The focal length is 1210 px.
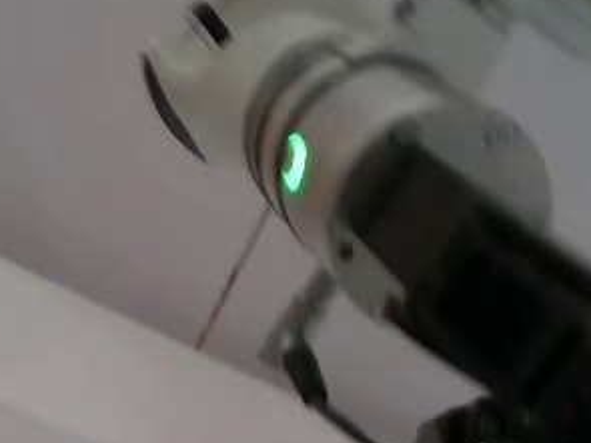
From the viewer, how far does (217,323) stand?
2.401 ft

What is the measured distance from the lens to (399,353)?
745 millimetres

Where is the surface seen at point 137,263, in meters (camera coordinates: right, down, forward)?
(-0.094, 0.025, 0.718)

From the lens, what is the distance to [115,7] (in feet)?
2.242

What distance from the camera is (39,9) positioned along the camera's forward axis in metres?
0.683

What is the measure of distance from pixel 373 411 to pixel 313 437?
0.083 metres

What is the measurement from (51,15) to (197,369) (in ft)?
0.713

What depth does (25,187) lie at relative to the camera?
0.706 m

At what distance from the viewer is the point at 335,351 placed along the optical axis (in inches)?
29.32

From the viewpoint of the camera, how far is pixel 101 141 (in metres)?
0.701

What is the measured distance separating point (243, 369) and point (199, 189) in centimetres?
11.9

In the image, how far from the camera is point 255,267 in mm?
728

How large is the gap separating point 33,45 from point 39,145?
0.057m

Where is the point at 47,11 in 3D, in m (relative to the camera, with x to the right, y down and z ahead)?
(-0.140, -0.118, 0.683)

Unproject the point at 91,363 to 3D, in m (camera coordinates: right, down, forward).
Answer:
(-0.107, 0.074, 0.626)

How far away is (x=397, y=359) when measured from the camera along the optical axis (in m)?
0.746

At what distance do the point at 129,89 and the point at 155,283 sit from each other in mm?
117

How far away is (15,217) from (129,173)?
0.073 meters
